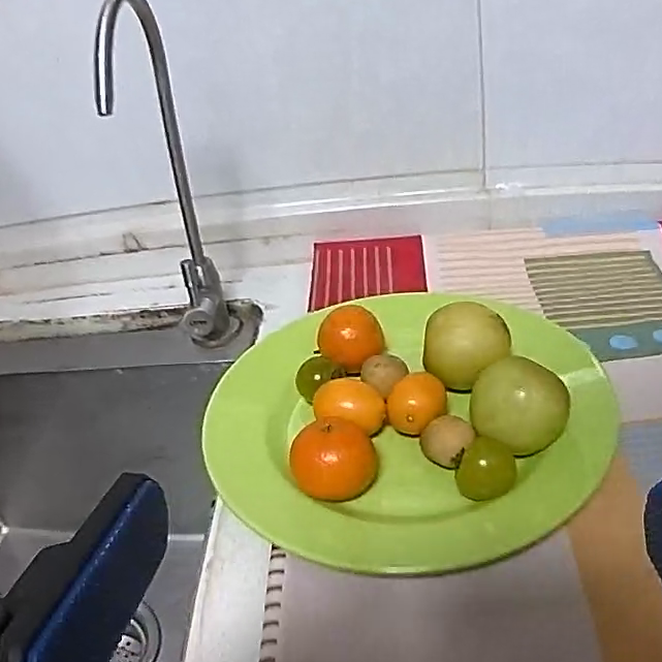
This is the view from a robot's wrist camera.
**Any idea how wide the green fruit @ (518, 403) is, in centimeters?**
About 5.0 cm.

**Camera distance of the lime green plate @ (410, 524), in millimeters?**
About 275 mm.

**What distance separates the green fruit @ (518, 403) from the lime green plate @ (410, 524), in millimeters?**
About 76 mm.

